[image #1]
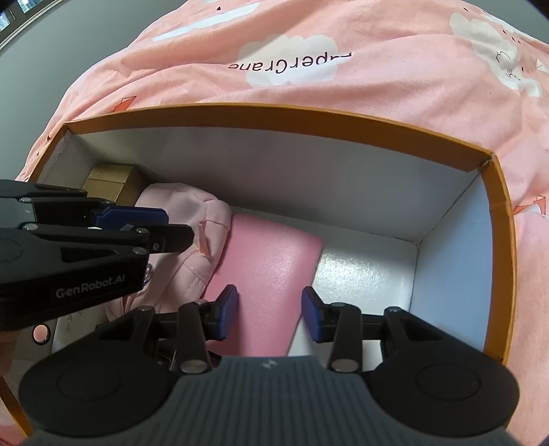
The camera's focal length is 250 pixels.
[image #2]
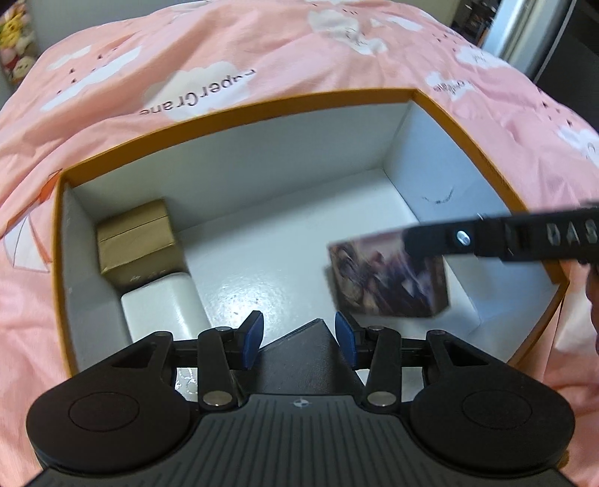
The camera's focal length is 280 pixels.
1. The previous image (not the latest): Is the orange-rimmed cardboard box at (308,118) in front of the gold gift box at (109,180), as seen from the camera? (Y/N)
Y.
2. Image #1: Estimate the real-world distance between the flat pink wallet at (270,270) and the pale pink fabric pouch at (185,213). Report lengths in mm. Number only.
68
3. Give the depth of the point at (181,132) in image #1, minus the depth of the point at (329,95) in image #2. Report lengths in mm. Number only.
-46
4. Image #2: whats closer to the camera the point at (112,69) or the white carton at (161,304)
white carton at (161,304)
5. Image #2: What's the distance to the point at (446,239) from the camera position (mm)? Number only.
121
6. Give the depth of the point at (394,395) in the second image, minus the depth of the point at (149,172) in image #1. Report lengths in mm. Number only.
-129
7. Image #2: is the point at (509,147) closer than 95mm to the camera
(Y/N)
N.
